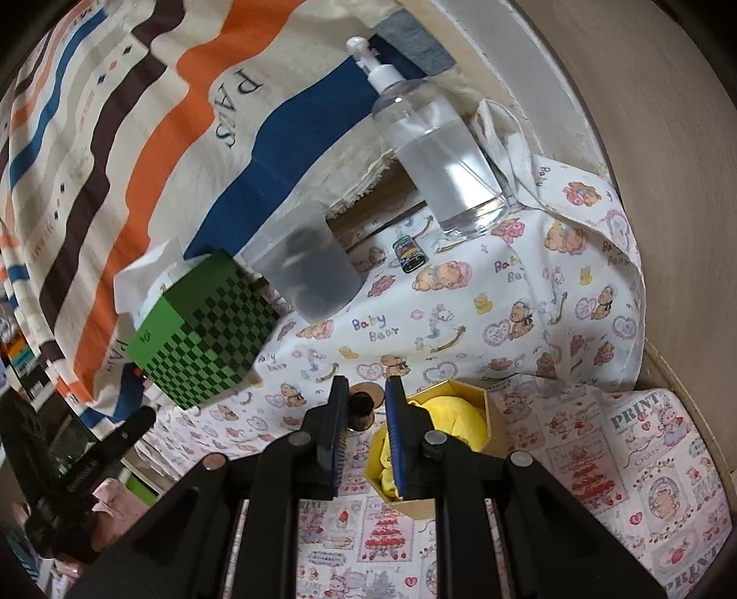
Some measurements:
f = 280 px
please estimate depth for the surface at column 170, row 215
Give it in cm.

The z-distance from the camera to the surface at column 170, row 215 is 29.9 cm.

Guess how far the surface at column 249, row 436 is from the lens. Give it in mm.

Looking through the camera, the surface at column 249, row 436 is about 383 mm away.

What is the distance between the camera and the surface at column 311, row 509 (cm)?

The surface at column 311, row 509 has a depth from the camera of 25.4 cm.

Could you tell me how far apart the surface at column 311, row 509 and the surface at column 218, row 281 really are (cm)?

The actual distance between the surface at column 311, row 509 and the surface at column 218, row 281 is close to 29.3 cm.

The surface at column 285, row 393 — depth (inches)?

In camera coordinates, the surface at column 285, row 393 has a depth of 12.5 in.

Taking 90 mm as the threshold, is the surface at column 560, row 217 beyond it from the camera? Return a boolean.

true

